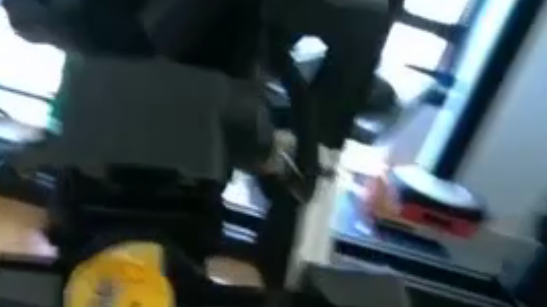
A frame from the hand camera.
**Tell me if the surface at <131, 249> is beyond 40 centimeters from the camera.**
No

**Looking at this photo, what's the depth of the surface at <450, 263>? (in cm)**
The camera is 63.5 centimeters from the surface at <450, 263>.

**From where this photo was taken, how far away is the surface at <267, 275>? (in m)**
The depth is 0.524 meters.

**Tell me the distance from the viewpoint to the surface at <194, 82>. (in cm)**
19.5 centimeters or so.

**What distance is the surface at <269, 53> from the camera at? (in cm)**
Estimated at 24.3 centimeters.

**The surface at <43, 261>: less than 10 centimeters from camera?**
No

